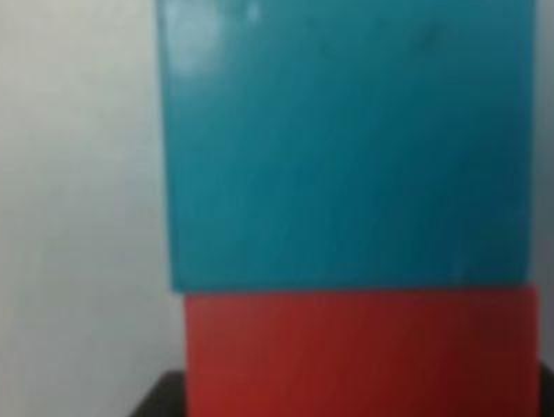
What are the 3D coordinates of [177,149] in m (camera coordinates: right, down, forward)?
(-0.011, -0.007, 0.094)

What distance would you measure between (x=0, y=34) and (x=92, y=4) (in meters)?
0.014

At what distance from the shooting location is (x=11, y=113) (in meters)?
0.125

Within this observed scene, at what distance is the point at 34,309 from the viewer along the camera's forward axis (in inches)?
5.12

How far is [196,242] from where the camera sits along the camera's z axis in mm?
96

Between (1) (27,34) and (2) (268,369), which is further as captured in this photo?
(1) (27,34)

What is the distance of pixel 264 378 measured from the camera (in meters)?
0.102

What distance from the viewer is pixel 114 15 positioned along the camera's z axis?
12.3cm

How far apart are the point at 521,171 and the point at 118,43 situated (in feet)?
0.202

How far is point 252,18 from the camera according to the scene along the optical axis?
9.1 centimetres

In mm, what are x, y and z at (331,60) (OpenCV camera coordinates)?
(6, -16, 92)

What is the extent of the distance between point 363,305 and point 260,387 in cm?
1.6

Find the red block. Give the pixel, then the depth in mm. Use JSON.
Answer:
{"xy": [363, 406], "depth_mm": 102}

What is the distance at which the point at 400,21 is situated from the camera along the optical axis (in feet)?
0.298

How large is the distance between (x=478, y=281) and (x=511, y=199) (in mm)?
10

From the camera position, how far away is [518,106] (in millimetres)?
93
